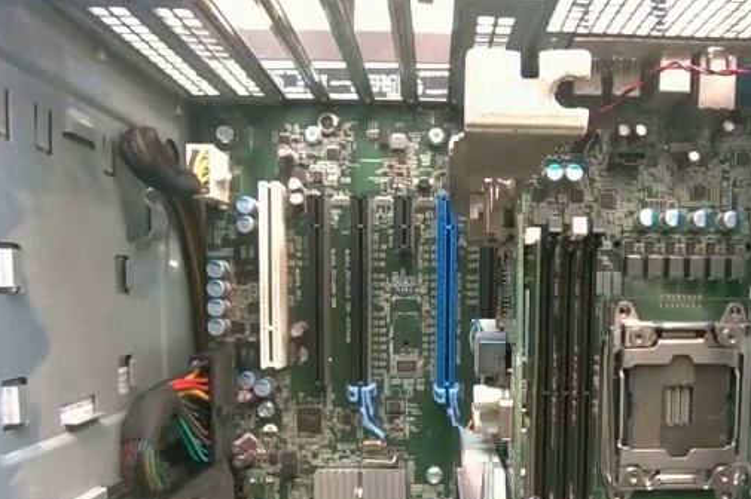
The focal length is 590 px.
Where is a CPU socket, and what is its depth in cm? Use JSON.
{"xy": [677, 419], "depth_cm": 29.2}
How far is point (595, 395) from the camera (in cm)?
29.0
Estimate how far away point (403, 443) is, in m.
0.29
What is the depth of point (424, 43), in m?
0.21
